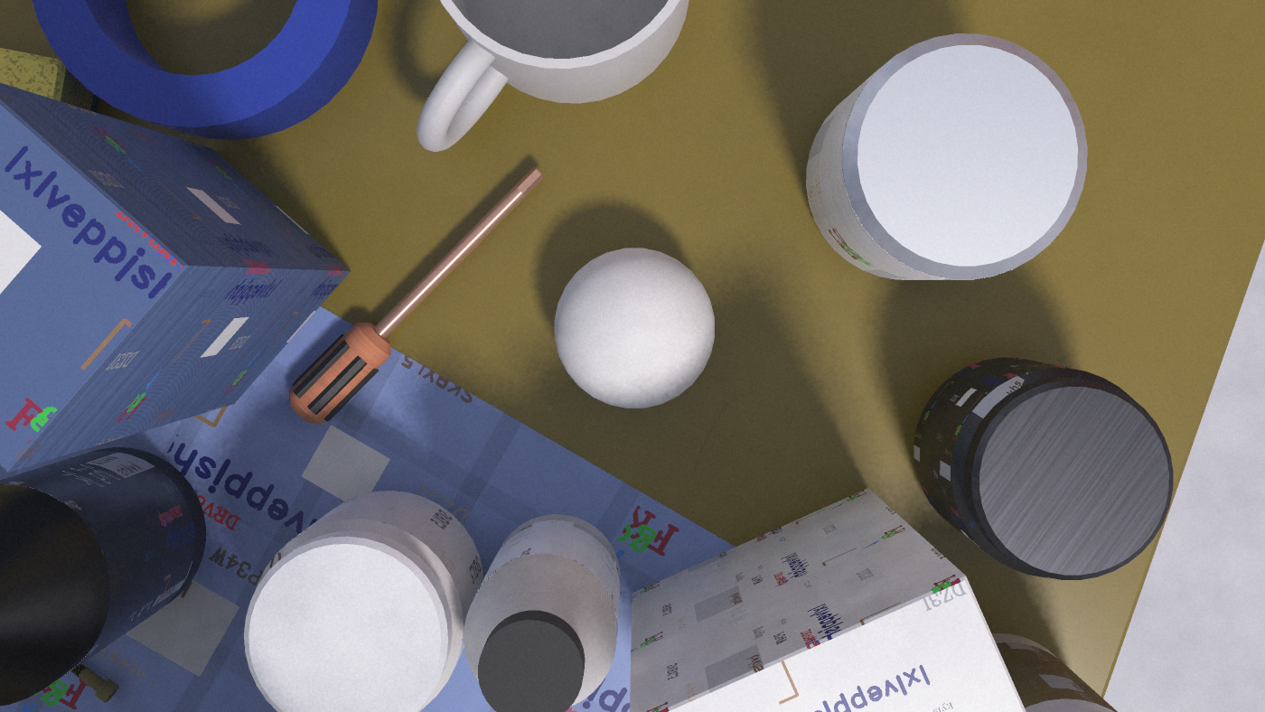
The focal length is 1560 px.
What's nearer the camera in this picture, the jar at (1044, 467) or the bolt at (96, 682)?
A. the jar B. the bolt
A.

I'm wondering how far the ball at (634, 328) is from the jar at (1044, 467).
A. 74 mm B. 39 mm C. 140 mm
C.

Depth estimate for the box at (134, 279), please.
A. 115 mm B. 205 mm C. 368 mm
C.

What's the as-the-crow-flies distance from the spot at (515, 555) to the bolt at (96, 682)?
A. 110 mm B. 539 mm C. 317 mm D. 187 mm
D.

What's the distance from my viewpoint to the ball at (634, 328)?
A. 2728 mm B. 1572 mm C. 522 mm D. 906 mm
C.

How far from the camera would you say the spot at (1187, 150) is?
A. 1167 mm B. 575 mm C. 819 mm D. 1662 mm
B.

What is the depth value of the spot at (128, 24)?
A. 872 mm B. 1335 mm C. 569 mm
C.

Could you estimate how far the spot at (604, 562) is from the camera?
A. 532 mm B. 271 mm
A.

